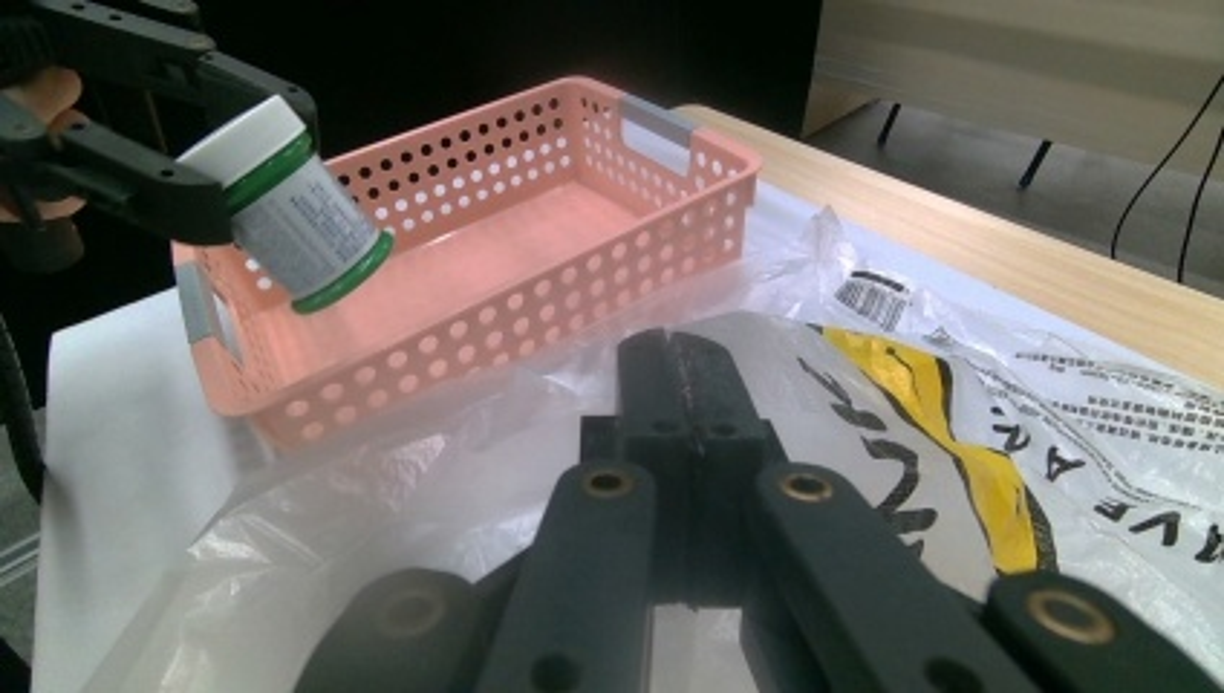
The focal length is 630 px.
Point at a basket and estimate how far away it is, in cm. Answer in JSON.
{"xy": [578, 203], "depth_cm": 49.3}
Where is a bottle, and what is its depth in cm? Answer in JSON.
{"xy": [295, 209], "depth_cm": 17.3}
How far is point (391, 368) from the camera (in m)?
0.273
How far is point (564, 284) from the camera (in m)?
0.306
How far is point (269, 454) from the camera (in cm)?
34.5
